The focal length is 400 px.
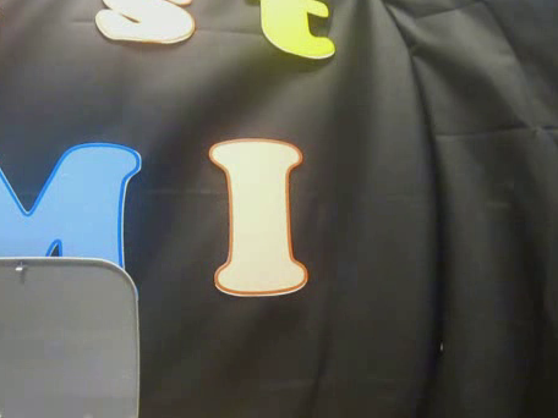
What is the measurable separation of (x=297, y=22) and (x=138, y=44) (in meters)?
0.335

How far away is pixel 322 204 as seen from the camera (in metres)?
0.686

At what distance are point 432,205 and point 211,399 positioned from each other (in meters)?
0.587

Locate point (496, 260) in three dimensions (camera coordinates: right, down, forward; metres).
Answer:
(0.404, 0.078, 0.639)

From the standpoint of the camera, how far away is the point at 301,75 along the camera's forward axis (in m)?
0.725

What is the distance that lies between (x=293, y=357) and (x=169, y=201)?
35.1 centimetres

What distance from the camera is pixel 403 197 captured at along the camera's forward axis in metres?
0.737

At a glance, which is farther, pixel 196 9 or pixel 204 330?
pixel 196 9

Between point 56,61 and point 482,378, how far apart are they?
0.959 metres

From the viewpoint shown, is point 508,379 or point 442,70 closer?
point 508,379

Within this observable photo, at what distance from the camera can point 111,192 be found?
1.740 feet

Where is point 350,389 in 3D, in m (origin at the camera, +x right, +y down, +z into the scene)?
(0.146, 0.361, 0.640)

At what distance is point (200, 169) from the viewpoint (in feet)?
1.966

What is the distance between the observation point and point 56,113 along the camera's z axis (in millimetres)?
520

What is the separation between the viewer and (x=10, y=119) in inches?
19.11

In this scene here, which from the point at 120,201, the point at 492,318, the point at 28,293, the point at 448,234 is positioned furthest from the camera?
the point at 448,234

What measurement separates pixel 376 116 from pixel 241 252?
42.1cm

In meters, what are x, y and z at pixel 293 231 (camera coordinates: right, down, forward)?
(0.024, 0.042, 0.651)

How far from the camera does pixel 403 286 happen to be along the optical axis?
2.313 ft

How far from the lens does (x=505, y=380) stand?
55.7cm

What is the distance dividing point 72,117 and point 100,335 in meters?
0.410

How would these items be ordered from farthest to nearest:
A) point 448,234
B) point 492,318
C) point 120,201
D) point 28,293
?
point 448,234 → point 492,318 → point 120,201 → point 28,293

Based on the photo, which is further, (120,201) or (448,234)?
(448,234)
